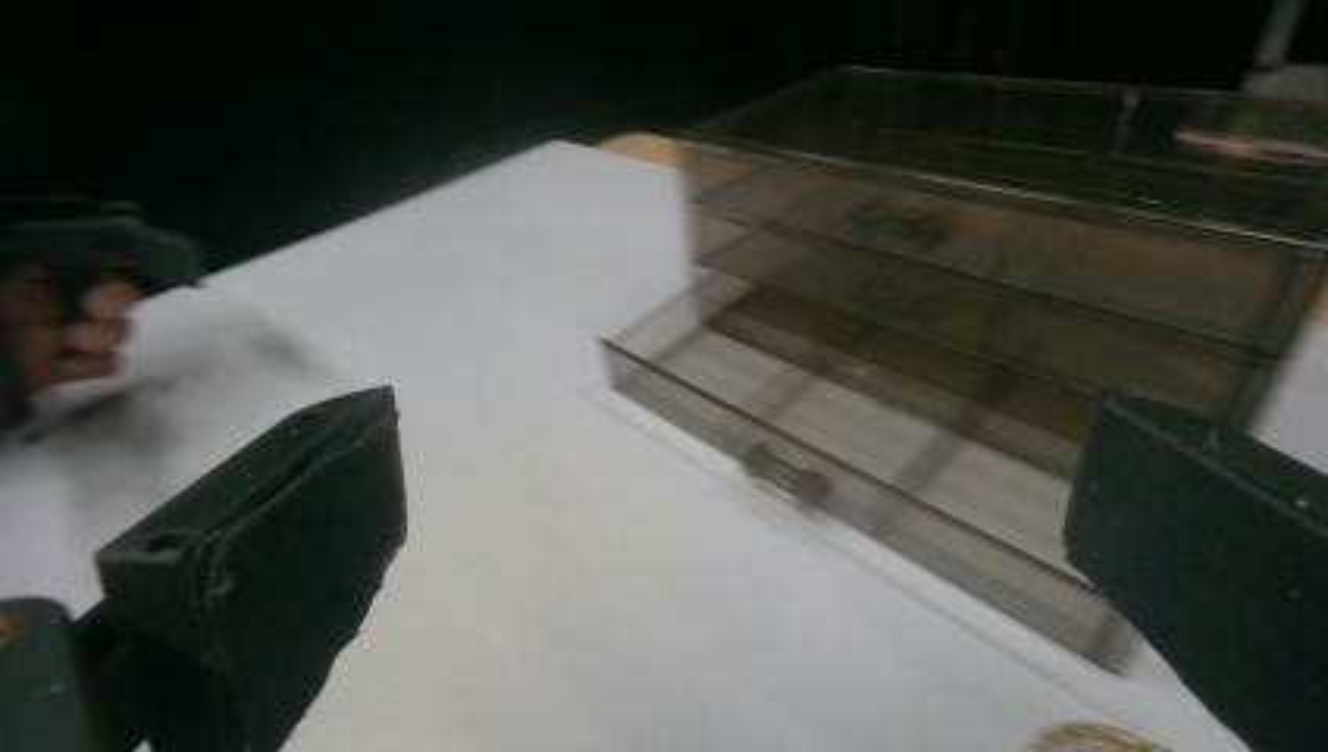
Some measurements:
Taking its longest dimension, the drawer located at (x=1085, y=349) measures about 9 in.
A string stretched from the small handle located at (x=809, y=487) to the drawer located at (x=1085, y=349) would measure 4 in.
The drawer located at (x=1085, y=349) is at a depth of 9 in.
